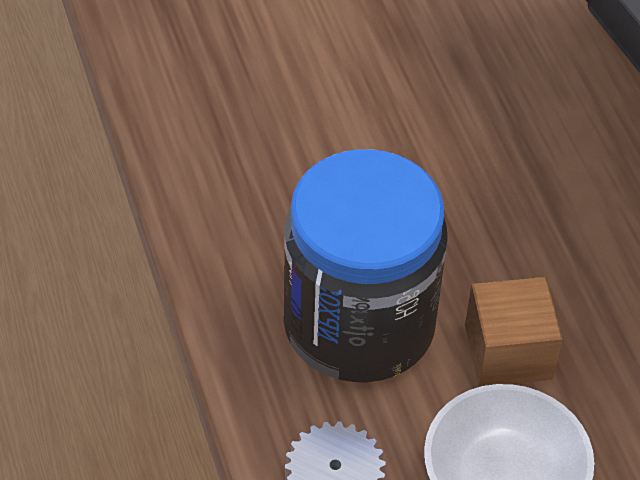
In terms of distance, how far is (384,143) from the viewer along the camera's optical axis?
3.003ft

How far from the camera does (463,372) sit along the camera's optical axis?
829mm

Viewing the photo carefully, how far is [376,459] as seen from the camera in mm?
782

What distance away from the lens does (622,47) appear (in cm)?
95.5

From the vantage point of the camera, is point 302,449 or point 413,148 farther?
point 413,148

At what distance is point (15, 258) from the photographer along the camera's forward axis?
5.335 ft

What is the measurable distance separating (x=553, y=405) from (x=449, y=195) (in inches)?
5.76

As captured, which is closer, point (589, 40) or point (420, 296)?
point (420, 296)

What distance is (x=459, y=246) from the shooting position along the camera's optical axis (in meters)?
0.875

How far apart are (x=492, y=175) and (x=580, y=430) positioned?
0.559 feet

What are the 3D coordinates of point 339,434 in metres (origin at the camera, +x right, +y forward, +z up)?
(0.009, 0.790, -0.090)

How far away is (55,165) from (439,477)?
98.9cm

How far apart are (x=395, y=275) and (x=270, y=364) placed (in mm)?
102

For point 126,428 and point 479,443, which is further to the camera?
point 126,428

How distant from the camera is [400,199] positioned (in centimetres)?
77.1

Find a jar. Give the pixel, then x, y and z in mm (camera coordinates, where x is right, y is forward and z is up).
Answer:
(363,265), at (19, 749, -11)

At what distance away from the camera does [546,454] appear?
797 mm

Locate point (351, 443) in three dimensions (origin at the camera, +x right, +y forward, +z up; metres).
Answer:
(0.014, 0.787, -0.093)
